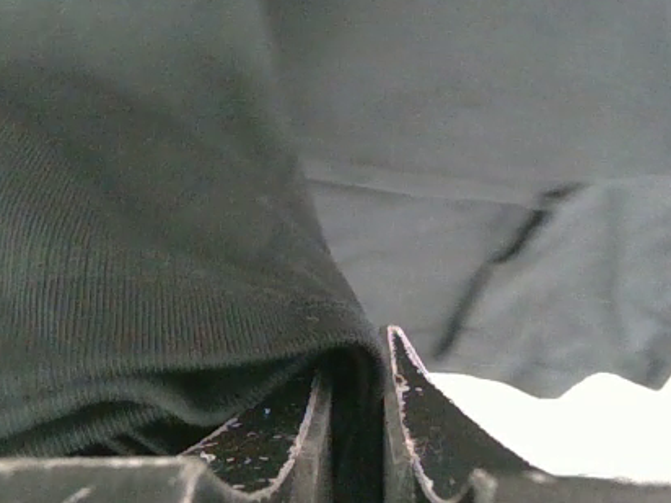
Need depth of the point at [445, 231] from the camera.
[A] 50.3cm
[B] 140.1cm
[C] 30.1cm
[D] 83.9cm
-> C
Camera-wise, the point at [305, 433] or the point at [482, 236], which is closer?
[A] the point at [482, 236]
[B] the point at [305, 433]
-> B
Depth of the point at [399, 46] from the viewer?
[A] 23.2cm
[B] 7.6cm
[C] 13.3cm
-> A
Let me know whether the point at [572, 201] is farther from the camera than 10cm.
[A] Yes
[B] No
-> A
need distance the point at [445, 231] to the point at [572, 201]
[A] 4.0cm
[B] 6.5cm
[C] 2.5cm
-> B
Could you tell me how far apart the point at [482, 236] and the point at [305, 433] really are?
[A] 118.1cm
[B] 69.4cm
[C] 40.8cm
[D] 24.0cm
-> D
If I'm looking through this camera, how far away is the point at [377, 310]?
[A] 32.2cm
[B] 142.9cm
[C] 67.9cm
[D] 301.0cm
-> A
